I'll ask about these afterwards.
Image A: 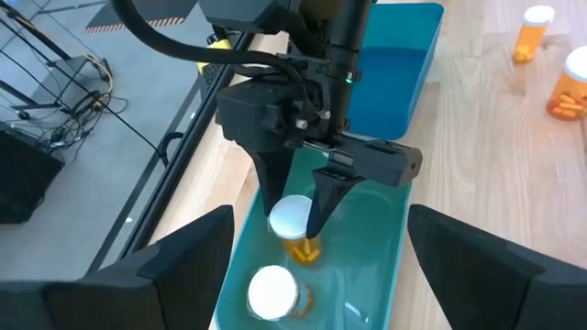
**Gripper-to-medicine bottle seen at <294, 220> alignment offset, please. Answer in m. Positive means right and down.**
-0.01, 0.08

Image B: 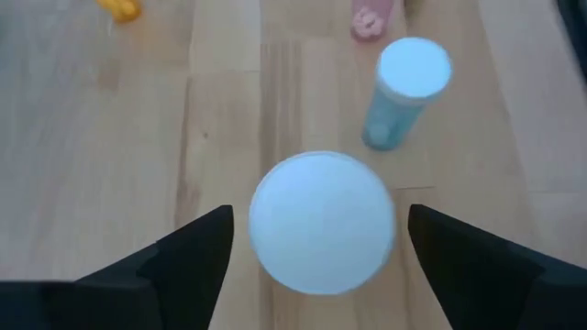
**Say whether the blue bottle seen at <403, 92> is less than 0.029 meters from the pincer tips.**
nope

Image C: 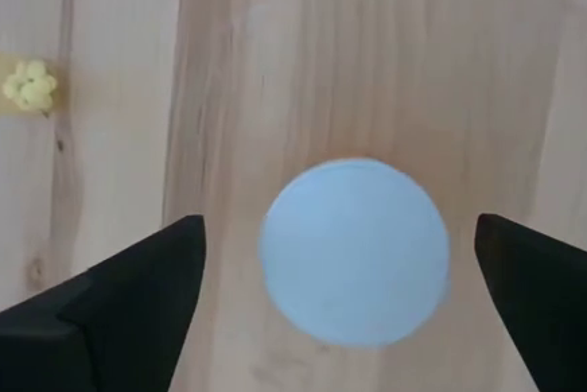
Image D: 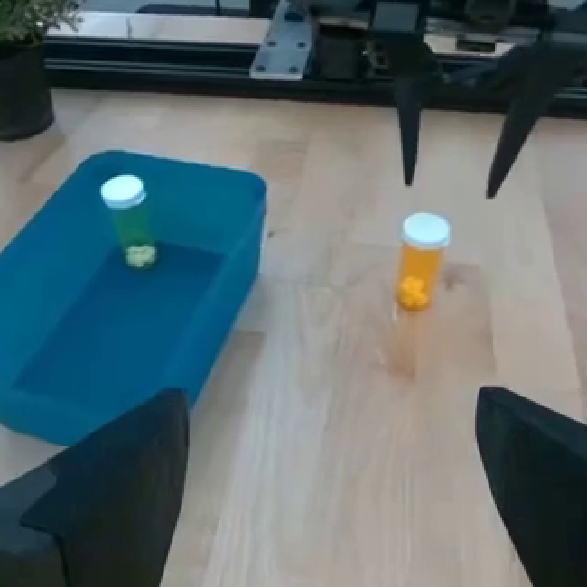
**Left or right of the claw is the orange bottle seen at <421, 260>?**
right

